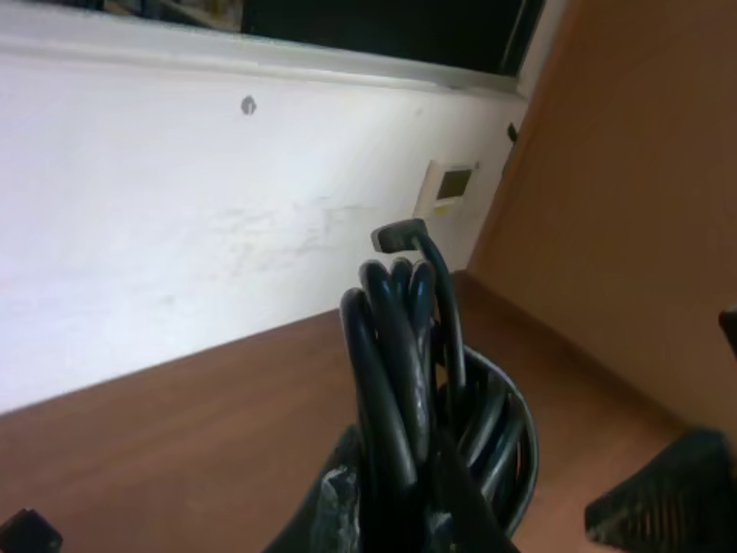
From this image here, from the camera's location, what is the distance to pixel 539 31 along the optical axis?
86.7 centimetres

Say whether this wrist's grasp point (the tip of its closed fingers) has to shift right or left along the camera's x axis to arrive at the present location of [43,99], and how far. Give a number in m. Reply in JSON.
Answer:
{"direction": "left", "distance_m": 0.271}

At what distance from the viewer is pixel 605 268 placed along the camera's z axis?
856mm

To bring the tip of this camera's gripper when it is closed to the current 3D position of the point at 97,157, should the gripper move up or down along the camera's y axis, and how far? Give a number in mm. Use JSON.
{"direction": "up", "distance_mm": 143}

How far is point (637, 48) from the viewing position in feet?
2.459

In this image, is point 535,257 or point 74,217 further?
point 535,257

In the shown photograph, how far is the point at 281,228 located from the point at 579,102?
22.06 inches

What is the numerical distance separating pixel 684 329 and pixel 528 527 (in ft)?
1.477

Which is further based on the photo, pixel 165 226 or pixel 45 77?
pixel 165 226

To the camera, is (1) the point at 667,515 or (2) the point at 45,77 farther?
(2) the point at 45,77

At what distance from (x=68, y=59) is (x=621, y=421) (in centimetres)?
83.5

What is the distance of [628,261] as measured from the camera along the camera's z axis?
0.826 metres

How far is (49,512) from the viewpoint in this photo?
18.61 inches

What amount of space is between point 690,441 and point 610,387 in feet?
2.232

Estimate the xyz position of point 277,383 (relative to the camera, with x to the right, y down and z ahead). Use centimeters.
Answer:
(-12.0, 14.1, 67.1)

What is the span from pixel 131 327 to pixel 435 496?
1.960 feet

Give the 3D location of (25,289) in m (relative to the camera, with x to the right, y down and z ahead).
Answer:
(-0.325, 0.012, 0.495)

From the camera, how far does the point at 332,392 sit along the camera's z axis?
2.229 feet

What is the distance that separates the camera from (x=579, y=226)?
87.8 centimetres

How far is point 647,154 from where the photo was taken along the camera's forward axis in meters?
0.769

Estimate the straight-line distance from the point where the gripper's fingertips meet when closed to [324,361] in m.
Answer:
0.643

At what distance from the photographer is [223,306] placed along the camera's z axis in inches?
26.58

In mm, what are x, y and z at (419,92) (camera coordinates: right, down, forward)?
(74, -261, 706)

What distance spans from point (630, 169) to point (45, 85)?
0.789 metres

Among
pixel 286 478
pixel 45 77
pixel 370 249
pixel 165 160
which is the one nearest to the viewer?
pixel 45 77

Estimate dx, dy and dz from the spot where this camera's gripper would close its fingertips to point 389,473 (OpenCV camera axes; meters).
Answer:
(-0.003, -0.001, -0.013)

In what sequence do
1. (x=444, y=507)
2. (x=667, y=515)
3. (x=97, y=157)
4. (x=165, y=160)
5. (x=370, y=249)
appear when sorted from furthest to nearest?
1. (x=370, y=249)
2. (x=165, y=160)
3. (x=97, y=157)
4. (x=667, y=515)
5. (x=444, y=507)
